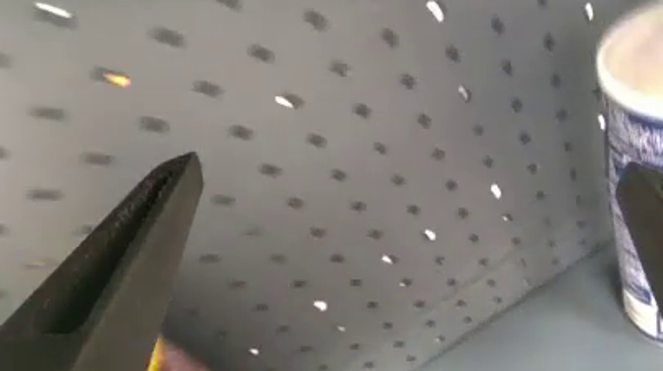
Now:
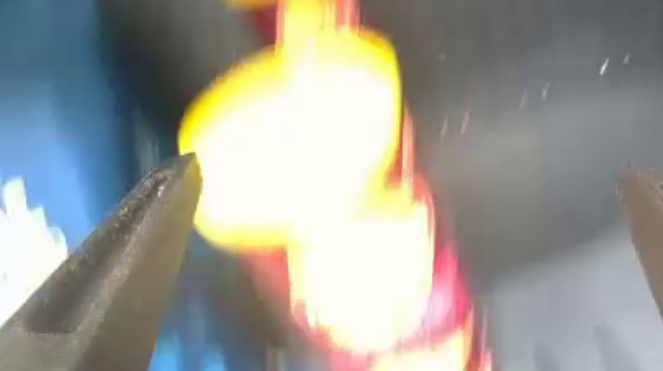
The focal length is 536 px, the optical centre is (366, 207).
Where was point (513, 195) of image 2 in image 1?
out of view
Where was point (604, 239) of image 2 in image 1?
out of view
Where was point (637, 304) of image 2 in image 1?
out of view
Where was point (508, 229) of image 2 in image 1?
out of view
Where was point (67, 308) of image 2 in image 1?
on the gripper
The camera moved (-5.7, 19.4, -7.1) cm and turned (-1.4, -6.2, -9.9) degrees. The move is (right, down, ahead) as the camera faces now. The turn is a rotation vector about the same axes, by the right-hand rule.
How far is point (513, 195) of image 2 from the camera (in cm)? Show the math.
Same point in image 1: out of view, so can't triangulate
Depth ≈ 38.2 cm
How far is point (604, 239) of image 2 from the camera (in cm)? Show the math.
Same point in image 1: out of view, so can't triangulate
Depth ≈ 33.5 cm
